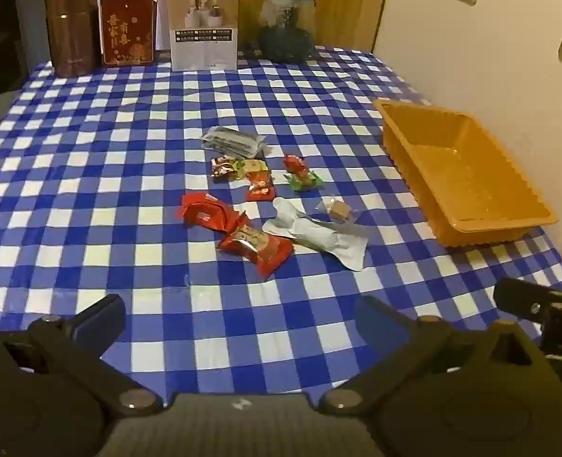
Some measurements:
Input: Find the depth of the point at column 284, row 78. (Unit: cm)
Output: 67.3cm.
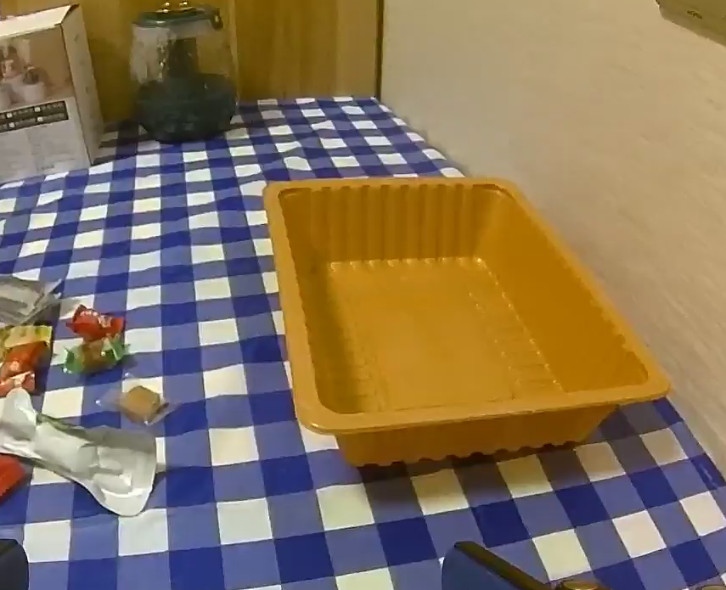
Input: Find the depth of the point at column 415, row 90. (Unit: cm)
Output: 81.5cm.
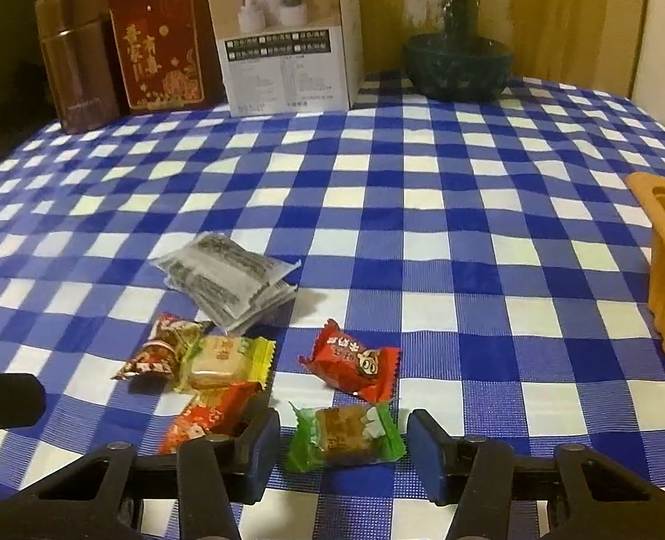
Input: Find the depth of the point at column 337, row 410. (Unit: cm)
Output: 16.2cm.
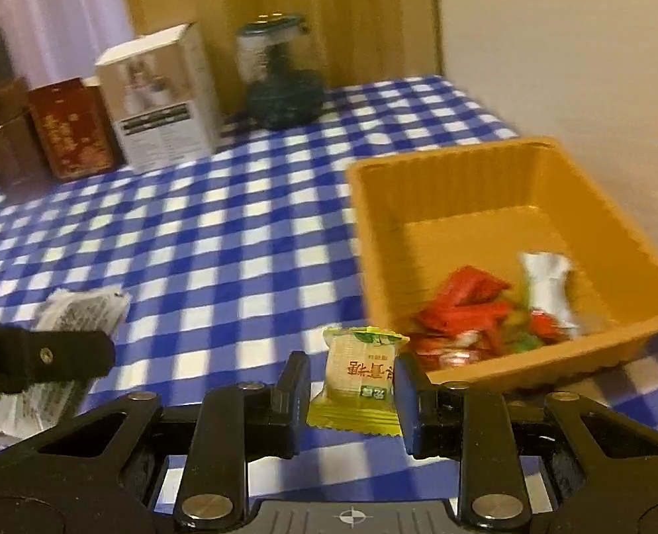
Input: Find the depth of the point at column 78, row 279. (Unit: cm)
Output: 52.5cm.
